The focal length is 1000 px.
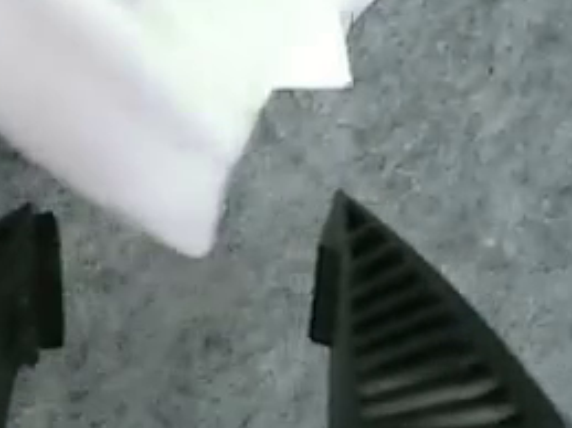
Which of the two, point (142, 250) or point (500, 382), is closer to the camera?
point (500, 382)

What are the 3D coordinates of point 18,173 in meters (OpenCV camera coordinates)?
(-0.046, -0.007, 0.169)

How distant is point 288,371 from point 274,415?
0.039ft

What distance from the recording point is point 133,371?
0.203 meters

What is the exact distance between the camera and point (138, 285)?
0.193 metres

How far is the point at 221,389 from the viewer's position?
218 mm

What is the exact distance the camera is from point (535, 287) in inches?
10.21

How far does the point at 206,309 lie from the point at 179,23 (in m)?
0.105

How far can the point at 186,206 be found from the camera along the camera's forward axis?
0.122 meters

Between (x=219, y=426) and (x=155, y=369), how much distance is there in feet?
0.084

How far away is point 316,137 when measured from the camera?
0.652ft

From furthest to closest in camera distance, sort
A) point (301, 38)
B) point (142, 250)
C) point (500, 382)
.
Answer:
point (142, 250), point (301, 38), point (500, 382)

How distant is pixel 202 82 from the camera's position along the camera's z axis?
0.113 metres

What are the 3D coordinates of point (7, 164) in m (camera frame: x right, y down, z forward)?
(-0.047, -0.008, 0.167)

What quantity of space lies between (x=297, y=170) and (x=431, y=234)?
43 millimetres

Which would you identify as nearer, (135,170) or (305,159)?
(135,170)

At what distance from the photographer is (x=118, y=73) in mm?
108

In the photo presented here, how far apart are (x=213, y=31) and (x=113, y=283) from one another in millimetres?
86

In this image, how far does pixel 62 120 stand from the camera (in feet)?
0.366

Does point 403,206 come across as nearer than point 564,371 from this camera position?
Yes

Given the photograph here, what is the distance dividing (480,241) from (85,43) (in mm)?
151

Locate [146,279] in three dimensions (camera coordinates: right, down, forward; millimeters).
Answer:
(-27, 13, 193)

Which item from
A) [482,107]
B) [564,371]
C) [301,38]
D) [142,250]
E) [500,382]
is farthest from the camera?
[564,371]
